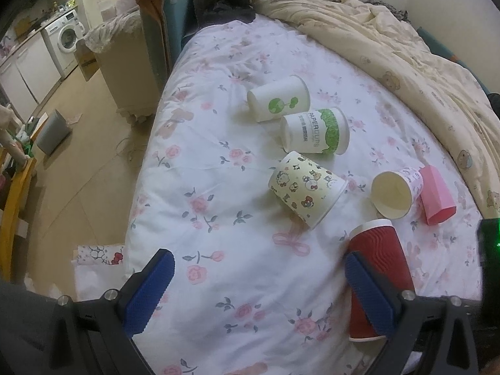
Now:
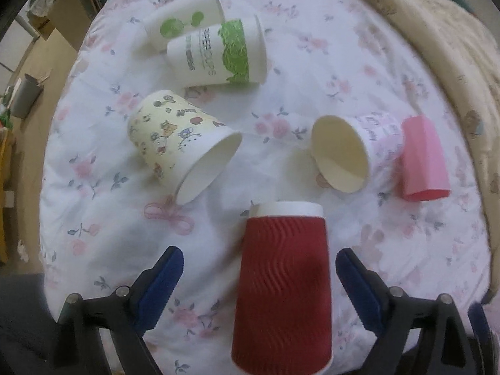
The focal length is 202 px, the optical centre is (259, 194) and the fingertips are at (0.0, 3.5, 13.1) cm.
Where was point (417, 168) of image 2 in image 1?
[433, 201]
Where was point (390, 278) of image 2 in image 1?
[429, 278]
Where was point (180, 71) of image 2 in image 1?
[295, 140]
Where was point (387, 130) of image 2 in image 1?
[415, 176]
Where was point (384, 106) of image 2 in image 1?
[405, 165]
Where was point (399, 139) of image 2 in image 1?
[421, 181]
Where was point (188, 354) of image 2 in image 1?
[303, 363]
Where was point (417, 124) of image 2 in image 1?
[427, 171]
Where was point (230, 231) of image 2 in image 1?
[335, 252]
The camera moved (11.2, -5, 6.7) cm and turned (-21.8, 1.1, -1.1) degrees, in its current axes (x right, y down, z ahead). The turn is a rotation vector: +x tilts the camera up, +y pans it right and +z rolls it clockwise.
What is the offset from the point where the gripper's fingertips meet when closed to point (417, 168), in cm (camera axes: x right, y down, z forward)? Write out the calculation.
Match in image 1: (433, 201)
Lens distortion: too large to triangulate
Depth by eye ≈ 17.1 cm
Right of the camera ≈ 17.5 cm
Down from the camera ≈ -2.8 cm
Offset = (right, down, depth) - fingertips = (17.5, -2.8, 17.1) - (0.0, 3.5, 13.1) = (17.5, -6.3, 4.0) cm
Between the fingers? no
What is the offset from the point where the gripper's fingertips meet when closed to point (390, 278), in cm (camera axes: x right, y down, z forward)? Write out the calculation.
Match in image 1: (429, 278)
Lens distortion: too large to triangulate
Depth by eye ≈ 18.7 cm
Right of the camera ≈ 15.7 cm
Down from the camera ≈ 10.0 cm
Offset = (right, down, depth) - fingertips = (15.7, 10.0, 18.7) - (0.0, 3.5, 13.1) = (15.7, 6.5, 5.6) cm
Between the fingers? no
